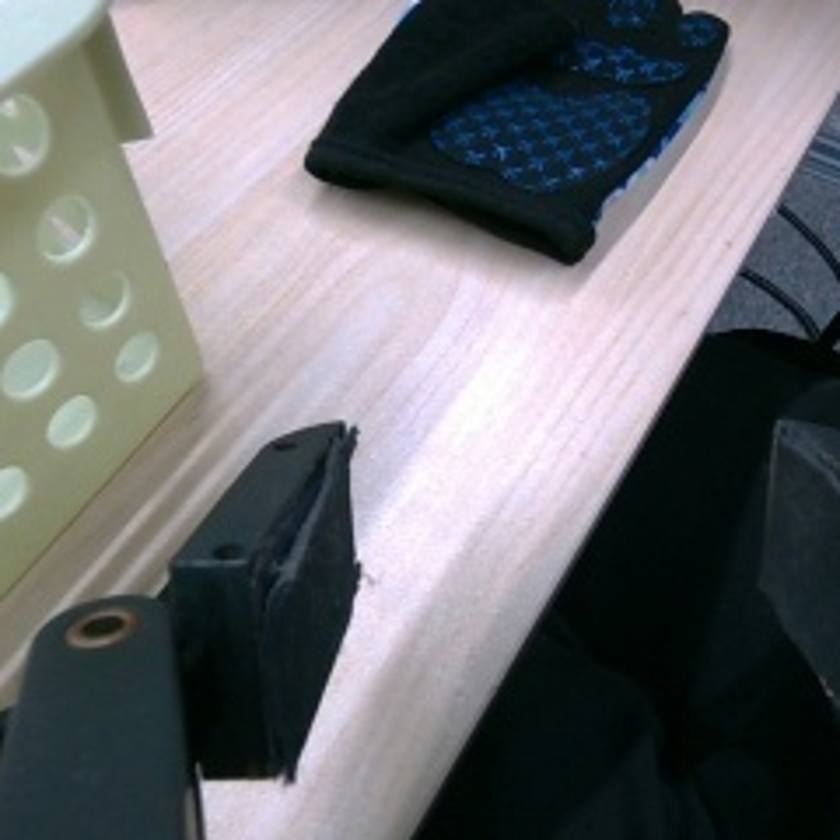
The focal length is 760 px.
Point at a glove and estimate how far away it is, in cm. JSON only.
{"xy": [512, 103], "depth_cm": 19.0}
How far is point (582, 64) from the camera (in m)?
0.199
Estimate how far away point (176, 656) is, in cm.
6.1
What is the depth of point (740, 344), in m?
0.312
